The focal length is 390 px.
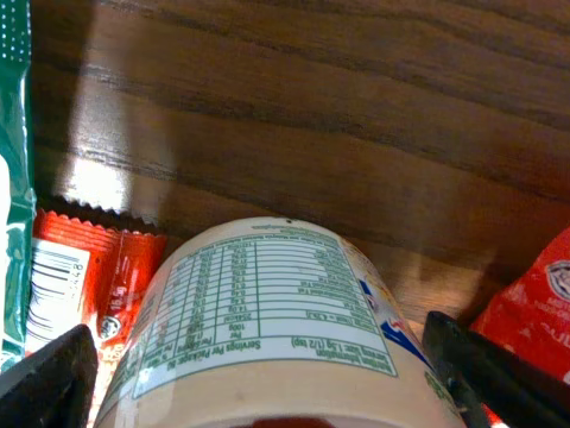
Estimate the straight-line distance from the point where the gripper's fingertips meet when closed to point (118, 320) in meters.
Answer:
0.037

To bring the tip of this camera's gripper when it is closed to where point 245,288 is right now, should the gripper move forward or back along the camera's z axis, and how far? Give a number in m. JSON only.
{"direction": "back", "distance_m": 0.022}

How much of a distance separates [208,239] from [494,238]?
0.248 feet

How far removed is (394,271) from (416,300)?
0.040 feet

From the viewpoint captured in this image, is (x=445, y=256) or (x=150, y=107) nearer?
(x=150, y=107)

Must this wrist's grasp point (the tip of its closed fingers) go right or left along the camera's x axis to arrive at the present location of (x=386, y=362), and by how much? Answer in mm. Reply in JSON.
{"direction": "right", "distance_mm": 25}

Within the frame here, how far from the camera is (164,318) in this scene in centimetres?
7.2

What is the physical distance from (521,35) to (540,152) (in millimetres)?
29

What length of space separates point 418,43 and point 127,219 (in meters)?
0.079

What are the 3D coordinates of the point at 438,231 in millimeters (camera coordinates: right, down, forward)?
(40, 5, 105)

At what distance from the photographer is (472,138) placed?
0.096 metres

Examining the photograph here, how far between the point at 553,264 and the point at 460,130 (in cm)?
3.6

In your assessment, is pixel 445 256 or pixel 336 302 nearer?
pixel 336 302

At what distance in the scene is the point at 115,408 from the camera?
0.197 feet

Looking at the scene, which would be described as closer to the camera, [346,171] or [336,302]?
[336,302]

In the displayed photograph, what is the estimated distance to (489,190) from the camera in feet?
0.334

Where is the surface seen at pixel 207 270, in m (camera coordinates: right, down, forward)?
(-0.016, 0.012, 0.080)

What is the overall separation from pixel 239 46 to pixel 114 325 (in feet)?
0.253

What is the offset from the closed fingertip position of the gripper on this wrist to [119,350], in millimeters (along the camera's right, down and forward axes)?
(-37, 4, 9)

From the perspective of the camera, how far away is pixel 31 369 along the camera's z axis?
0.068 meters

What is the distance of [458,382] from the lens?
0.084 meters

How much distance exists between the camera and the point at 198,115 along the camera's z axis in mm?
87

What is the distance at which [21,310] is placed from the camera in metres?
0.094

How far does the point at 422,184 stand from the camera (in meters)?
0.099

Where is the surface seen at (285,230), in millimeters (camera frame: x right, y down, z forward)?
(0, 4, 92)
